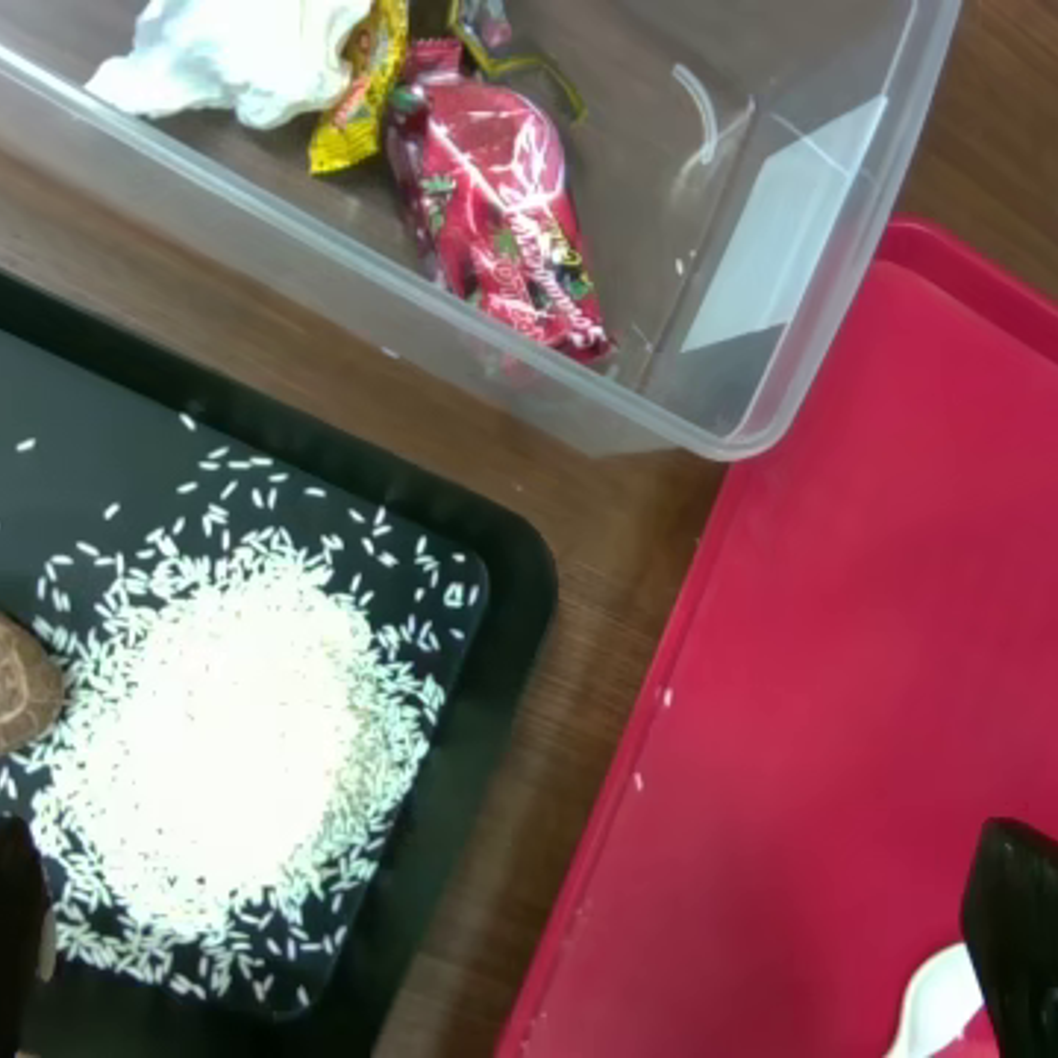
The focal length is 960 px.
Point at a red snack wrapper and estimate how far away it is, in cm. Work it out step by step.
Pixel: (474, 145)
Edges: (408, 225), (565, 188)
Size in the image = √((565 - 408)² + (225 - 188)²) = 161 px
True size ≈ 5.3 cm
Depth = focal length · true size / size in the image = 960 · 5.3 / 161 = 31.6 cm
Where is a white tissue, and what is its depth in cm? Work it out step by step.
Pixel: (227, 54)
Edges: (101, 64), (345, 64)
Size in the image = 345 - 101 = 244 px
True size ≈ 7.3 cm
Depth = focal length · true size / size in the image = 960 · 7.3 / 244 = 28.7 cm
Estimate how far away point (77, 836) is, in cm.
28.6
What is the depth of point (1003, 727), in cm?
39.0
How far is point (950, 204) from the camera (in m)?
0.397
